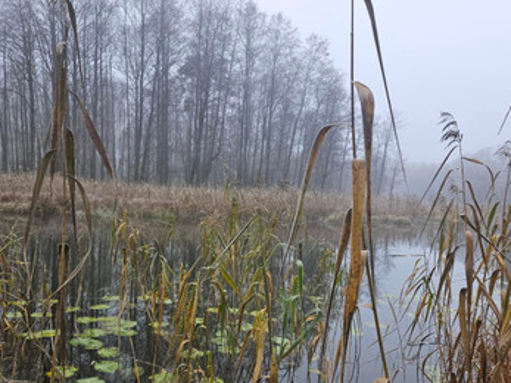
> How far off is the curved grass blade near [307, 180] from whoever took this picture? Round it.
That's 132 cm.
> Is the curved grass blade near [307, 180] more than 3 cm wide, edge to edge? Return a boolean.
False
